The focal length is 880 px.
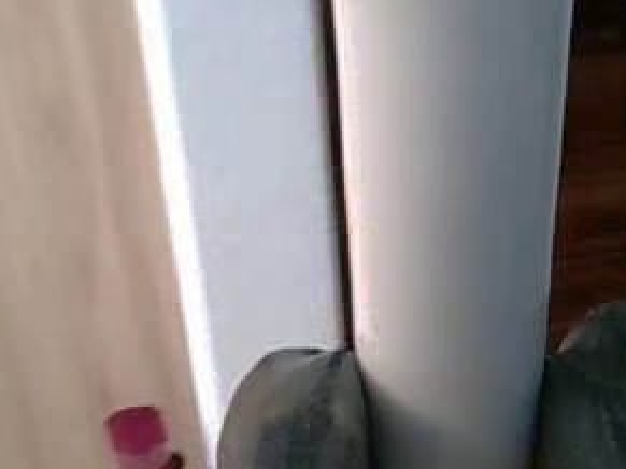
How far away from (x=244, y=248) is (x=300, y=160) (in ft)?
0.36

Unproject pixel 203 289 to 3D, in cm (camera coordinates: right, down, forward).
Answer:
(-11.6, 6.0, 95.5)

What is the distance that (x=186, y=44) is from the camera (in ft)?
2.97

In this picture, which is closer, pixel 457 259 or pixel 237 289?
pixel 457 259

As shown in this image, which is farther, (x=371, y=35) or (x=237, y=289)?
(x=237, y=289)

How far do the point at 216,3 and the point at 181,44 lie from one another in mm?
52

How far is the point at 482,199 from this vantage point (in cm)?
7.6

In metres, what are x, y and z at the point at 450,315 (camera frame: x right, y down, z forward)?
(0.013, 0.008, 0.080)

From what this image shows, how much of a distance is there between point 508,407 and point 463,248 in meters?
0.02

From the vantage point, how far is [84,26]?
4.084 feet

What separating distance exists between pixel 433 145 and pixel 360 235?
0.01 m

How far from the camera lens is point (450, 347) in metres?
0.08

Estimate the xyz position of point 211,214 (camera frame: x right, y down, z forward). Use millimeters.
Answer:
(-104, -20, 939)

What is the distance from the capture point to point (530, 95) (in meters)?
0.07

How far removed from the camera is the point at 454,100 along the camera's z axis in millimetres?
73

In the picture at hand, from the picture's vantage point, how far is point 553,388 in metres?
0.09

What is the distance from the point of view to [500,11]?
6.9cm

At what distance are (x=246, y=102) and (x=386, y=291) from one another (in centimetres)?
85.2

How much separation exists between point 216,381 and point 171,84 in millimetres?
322

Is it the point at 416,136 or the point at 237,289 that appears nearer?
the point at 416,136

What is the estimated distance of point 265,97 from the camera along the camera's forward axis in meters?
0.92
